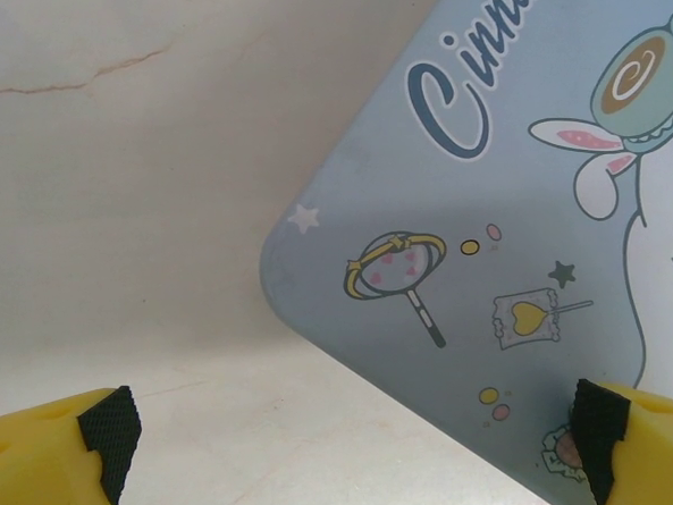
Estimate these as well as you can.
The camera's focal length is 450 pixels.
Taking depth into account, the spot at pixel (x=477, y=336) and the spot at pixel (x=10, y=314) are 15.2 centimetres apart.
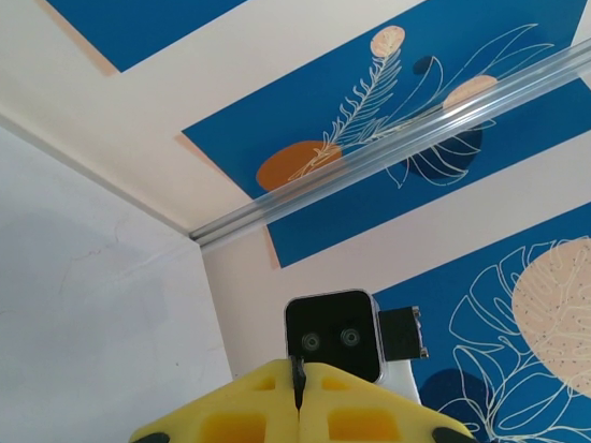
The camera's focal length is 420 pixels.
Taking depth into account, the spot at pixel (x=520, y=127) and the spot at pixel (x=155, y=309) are 68.5 centimetres apart.
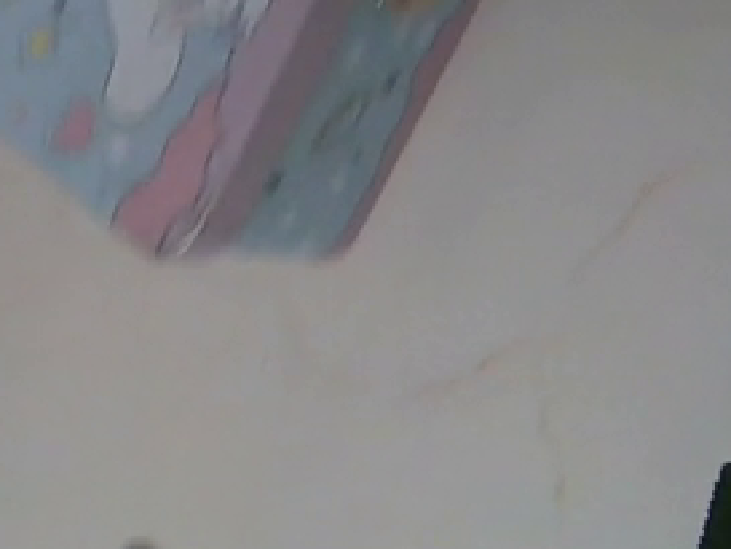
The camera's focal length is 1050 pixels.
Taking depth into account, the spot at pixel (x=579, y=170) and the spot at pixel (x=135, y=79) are 11.3 centimetres apart.
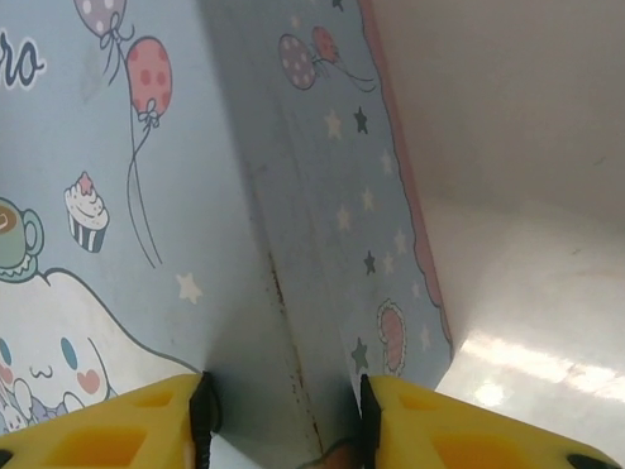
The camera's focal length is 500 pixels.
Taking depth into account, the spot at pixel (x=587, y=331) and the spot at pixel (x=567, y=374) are 1.3 centimetres apart.
